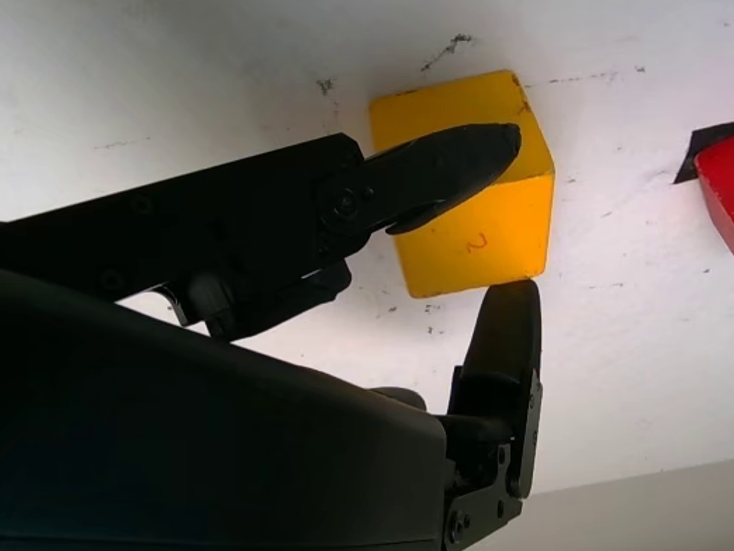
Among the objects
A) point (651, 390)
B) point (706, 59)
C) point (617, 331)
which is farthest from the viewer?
point (651, 390)

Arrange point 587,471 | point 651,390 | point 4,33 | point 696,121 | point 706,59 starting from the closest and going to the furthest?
point 4,33
point 706,59
point 696,121
point 651,390
point 587,471

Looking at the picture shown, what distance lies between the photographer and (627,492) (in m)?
0.769

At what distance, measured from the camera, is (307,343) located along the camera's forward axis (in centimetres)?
29.9

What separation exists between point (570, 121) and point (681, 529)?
94.6cm

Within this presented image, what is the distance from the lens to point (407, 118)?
16.5 cm

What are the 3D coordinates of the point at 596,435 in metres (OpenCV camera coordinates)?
(0.221, 0.154, 0.516)

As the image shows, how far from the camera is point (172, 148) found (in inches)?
7.19

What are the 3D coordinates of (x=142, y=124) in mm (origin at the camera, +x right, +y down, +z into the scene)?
(-69, -47, 174)

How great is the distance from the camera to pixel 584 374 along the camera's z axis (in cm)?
38.3

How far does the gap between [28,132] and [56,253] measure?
0.413 feet

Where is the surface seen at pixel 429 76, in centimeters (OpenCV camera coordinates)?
(1.9, -6.1, 16.9)

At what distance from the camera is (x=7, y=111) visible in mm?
166

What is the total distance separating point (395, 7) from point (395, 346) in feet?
0.649

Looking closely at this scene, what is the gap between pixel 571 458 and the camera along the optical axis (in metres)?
0.580

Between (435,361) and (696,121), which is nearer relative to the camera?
(696,121)

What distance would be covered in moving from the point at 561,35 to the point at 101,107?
138 mm

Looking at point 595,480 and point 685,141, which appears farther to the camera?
point 595,480

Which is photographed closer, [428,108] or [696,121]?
[428,108]

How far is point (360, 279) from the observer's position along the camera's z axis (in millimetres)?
255

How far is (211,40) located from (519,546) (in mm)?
911

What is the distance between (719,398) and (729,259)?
0.251 meters

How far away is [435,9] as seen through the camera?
5.99 inches
